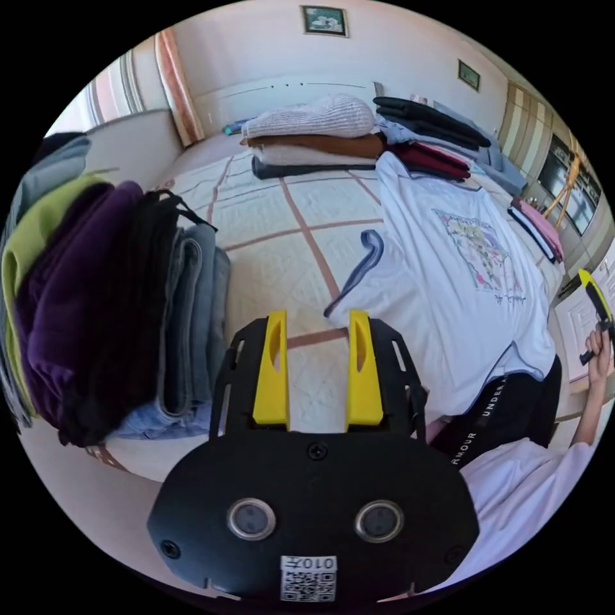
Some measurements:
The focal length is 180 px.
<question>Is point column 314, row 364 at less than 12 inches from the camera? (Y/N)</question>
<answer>Y.</answer>
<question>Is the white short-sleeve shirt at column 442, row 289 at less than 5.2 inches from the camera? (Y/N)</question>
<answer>N.</answer>
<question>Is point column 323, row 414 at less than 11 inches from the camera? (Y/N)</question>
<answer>Y.</answer>
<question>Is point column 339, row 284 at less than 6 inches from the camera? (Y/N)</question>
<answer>N.</answer>
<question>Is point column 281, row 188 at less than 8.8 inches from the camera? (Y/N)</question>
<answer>N.</answer>
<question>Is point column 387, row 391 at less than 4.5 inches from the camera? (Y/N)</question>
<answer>Y.</answer>
